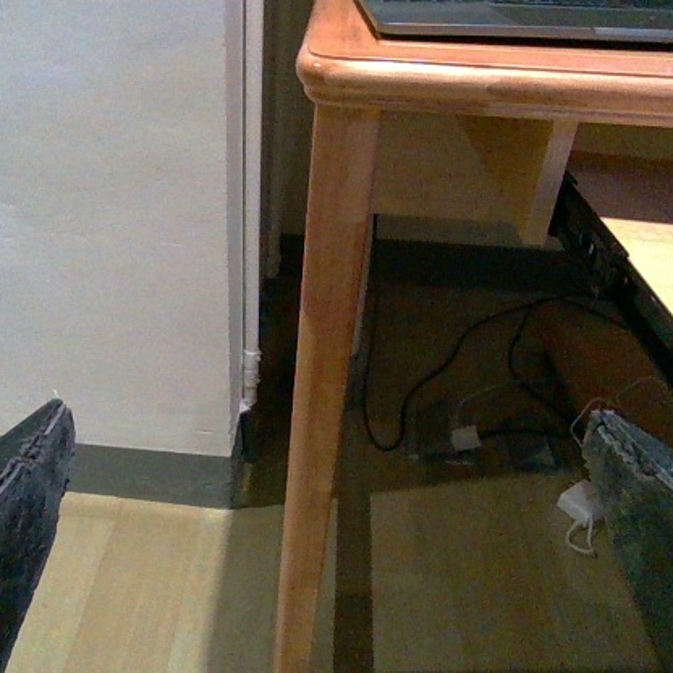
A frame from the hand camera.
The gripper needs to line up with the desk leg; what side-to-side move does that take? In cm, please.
right 3.4 cm
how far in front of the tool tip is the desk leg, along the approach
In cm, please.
28.6 cm
